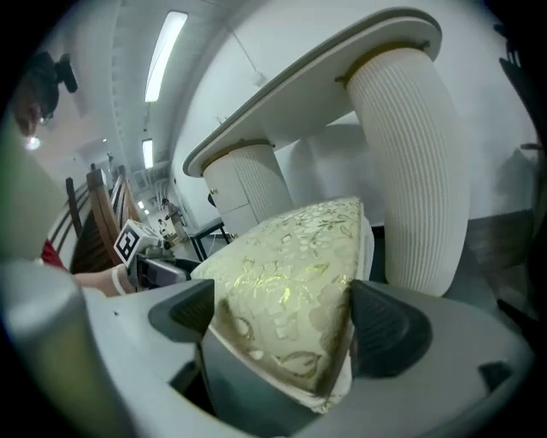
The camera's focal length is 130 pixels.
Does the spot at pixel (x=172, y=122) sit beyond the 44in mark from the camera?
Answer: yes
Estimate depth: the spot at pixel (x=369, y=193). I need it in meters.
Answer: 0.628m
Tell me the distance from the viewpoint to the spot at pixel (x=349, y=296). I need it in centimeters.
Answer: 8.5cm
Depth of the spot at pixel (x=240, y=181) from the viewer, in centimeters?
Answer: 49.9cm
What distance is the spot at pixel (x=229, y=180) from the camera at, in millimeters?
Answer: 498mm
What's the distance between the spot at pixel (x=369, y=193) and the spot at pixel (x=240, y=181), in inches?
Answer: 26.6in
